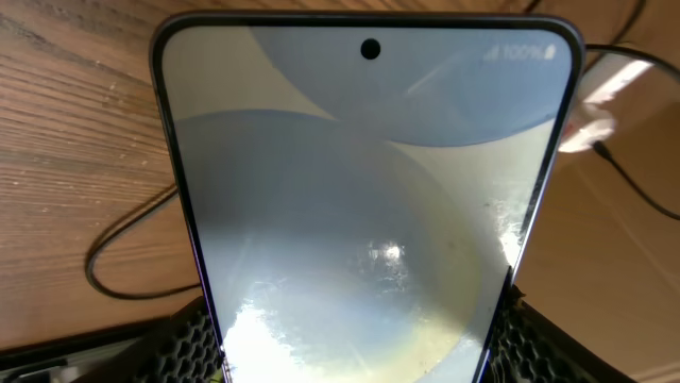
- the phone at (362, 126) offset from fingertips (cm): right 0.5, up 5.4 and back 0.5
